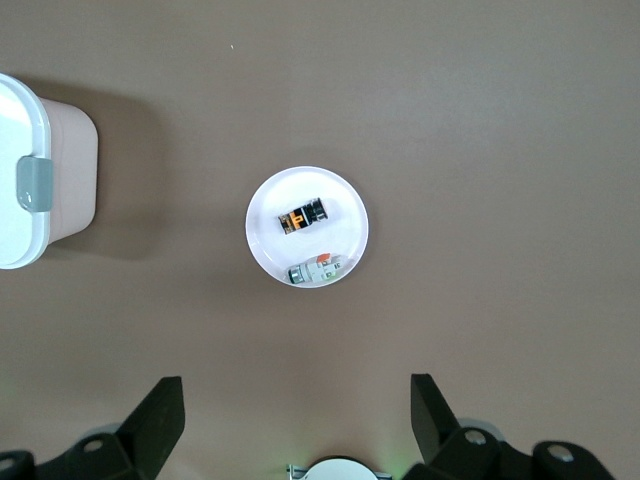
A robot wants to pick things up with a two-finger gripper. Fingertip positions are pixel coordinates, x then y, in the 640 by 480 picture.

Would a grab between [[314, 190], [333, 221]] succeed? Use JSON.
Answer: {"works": true}

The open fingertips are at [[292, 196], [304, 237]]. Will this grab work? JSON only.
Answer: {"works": true}

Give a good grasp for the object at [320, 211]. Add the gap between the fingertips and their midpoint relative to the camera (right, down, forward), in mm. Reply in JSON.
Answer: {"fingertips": [[297, 200], [312, 229]], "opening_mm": 49, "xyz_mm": [-26, -40, 581]}

